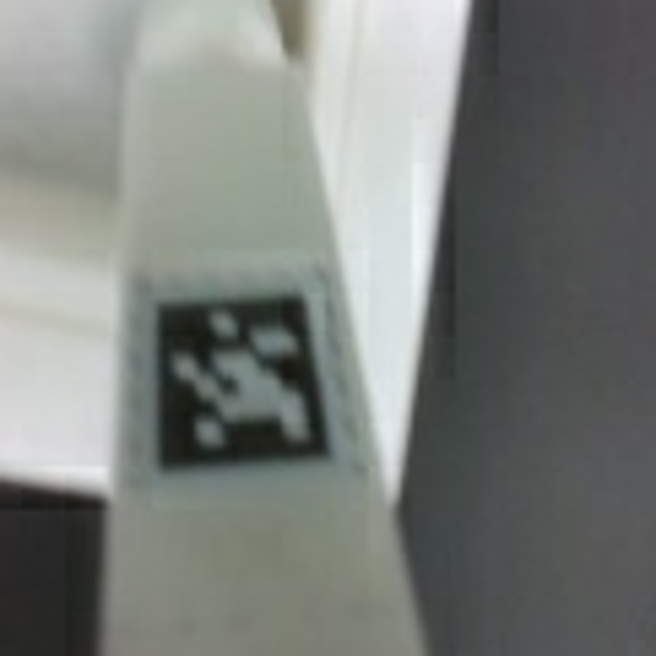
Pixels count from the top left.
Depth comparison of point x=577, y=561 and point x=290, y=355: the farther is point x=577, y=561.
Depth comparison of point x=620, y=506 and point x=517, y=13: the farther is point x=620, y=506.
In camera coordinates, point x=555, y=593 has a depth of 24.5 cm.
